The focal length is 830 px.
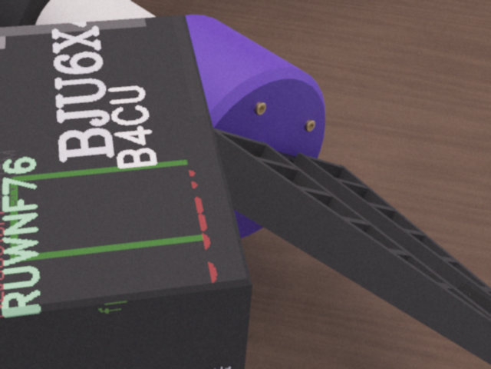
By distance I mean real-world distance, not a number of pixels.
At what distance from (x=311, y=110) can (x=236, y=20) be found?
21.0 centimetres

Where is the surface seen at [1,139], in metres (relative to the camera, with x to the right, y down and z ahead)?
(-0.044, -0.008, 0.151)

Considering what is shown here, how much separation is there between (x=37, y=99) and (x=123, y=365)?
0.053m

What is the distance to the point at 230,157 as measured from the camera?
28.1cm

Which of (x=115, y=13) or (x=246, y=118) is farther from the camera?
(x=115, y=13)

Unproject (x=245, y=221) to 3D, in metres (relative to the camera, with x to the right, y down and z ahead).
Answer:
(0.000, 0.015, 0.340)

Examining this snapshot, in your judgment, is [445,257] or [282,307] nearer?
[445,257]

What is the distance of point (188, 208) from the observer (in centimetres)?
14.1

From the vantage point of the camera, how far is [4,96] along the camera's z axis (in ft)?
0.522

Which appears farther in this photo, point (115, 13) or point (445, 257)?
point (115, 13)

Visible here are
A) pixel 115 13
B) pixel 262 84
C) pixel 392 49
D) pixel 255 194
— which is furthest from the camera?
pixel 392 49

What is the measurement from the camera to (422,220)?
41.5cm

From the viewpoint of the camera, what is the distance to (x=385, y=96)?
0.481 metres

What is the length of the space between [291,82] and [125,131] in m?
0.167

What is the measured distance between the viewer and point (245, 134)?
0.311 metres

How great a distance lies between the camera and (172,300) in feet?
0.429

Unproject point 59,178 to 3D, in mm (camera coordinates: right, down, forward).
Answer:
(-32, -1, 145)

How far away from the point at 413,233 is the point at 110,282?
0.193 metres

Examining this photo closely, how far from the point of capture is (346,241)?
0.264 meters

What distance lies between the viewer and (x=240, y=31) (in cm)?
51.8

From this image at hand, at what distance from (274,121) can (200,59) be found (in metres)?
0.037

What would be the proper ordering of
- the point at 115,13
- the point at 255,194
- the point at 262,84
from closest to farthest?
the point at 255,194
the point at 262,84
the point at 115,13

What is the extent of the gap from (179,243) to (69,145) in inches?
1.20
